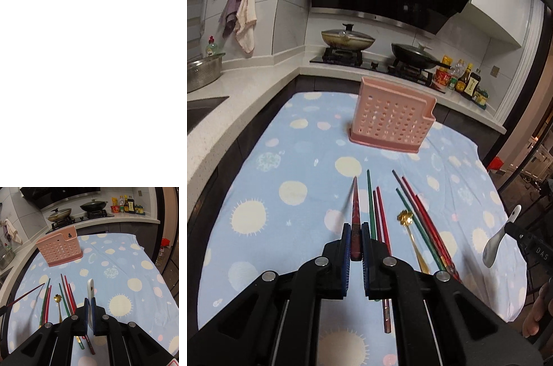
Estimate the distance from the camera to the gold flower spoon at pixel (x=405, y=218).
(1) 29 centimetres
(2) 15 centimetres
(1)

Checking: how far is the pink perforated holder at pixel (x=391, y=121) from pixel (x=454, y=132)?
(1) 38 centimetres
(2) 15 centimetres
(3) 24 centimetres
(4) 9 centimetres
(1)

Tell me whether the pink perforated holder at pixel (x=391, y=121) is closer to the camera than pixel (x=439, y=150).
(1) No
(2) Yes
(2)

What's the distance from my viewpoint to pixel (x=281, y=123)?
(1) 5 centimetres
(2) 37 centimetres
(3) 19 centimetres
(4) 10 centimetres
(2)

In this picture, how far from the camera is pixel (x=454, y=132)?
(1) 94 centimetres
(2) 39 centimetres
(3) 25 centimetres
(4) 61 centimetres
(4)

